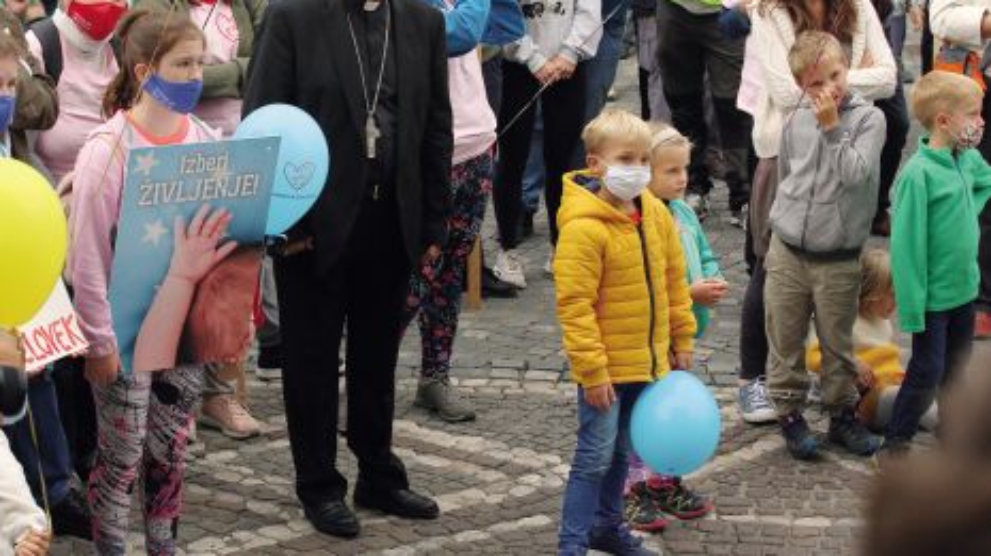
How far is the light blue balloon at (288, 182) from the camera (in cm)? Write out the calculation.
Opposite edges: (259, 107), (297, 223)
Actual span ≈ 35.9 cm
Apparent span = √((297 − 259)² + (223 − 107)²) = 122 px
Focal length ≈ 3920 px
Depth = focal length × actual span ÷ apparent span = 3920 × 35.9 ÷ 122 = 1153.5 cm
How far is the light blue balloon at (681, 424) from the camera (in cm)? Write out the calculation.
Opposite edges: (675, 370), (676, 478)
Actual span ≈ 31.2 cm
Apparent span = √((676 − 675)² + (478 − 370)²) = 108 px
Depth = focal length × actual span ÷ apparent span = 3920 × 31.2 ÷ 108 = 1132.4 cm
